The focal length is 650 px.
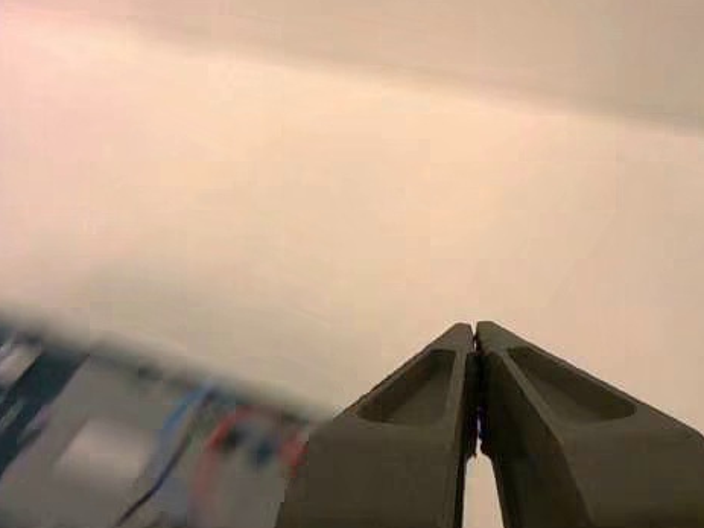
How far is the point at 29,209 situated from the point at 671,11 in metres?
0.59

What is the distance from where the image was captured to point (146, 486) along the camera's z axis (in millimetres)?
386

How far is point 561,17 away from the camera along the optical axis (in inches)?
19.60

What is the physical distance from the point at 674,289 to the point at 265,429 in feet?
1.01

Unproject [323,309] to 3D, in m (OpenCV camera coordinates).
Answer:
(-0.021, 0.036, 0.529)

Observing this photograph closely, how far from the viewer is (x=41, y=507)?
387 mm

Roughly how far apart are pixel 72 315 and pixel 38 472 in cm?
19.0

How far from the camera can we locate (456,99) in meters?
0.61

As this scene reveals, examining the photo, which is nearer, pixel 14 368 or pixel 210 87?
pixel 14 368

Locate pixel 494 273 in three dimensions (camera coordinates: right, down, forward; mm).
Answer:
(120, 7, 526)

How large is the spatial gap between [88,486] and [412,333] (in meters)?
0.23

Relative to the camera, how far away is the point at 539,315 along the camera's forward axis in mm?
489

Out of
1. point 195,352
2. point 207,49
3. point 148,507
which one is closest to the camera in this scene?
point 148,507

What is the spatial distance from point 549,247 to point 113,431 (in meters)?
0.35

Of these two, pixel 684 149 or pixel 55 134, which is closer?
pixel 684 149

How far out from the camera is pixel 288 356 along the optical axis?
50.7 centimetres

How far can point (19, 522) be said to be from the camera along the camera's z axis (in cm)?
38.4

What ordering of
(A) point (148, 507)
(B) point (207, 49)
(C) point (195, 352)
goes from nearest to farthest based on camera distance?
(A) point (148, 507)
(C) point (195, 352)
(B) point (207, 49)

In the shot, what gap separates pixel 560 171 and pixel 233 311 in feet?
1.03

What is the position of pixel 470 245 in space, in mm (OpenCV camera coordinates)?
(103, -16, 547)

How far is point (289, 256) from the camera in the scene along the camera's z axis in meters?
0.57

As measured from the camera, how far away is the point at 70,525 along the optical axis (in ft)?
1.24

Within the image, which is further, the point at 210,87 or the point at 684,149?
the point at 210,87
